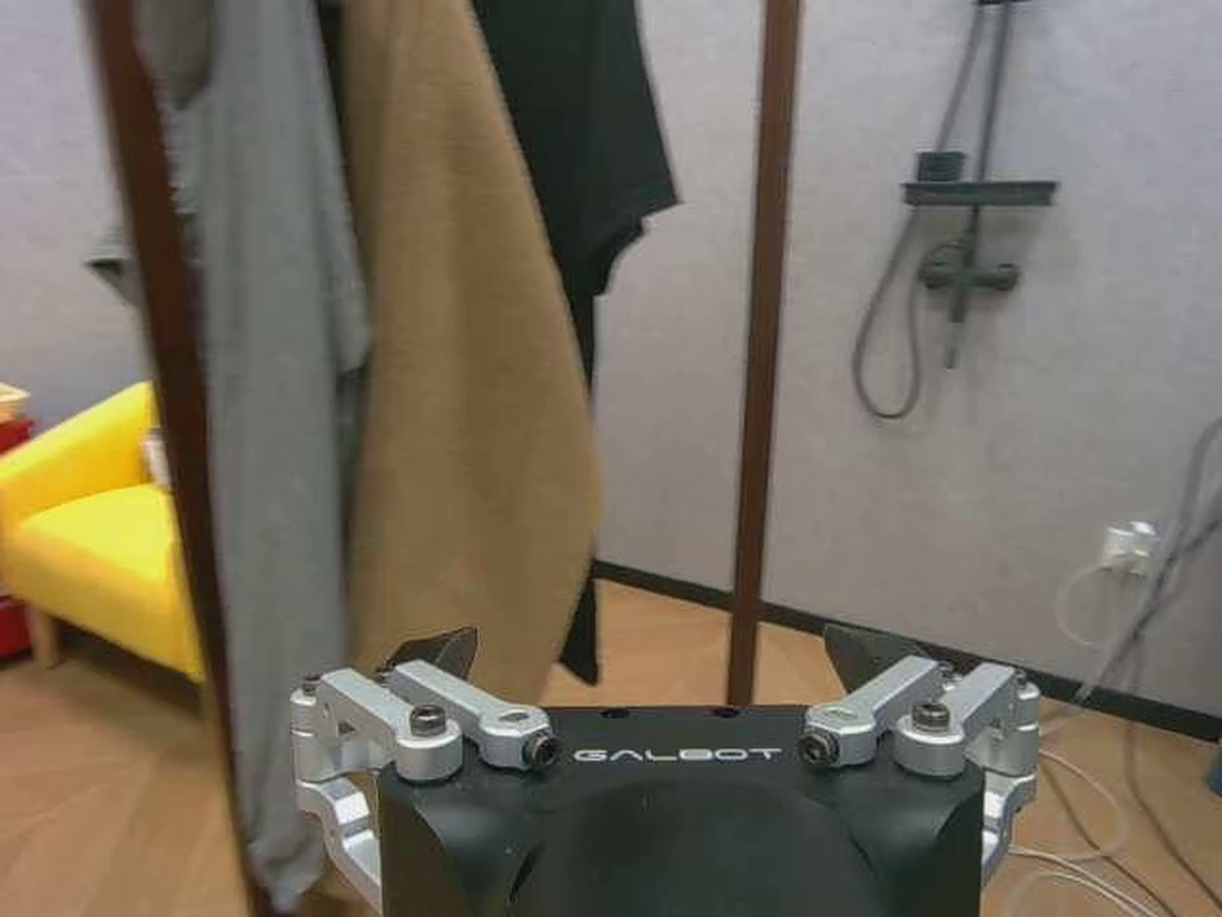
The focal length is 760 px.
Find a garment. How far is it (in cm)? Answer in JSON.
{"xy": [478, 486], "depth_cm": 49.5}
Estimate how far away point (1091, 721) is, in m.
1.65
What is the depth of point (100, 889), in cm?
118.9
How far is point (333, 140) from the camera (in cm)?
42.3
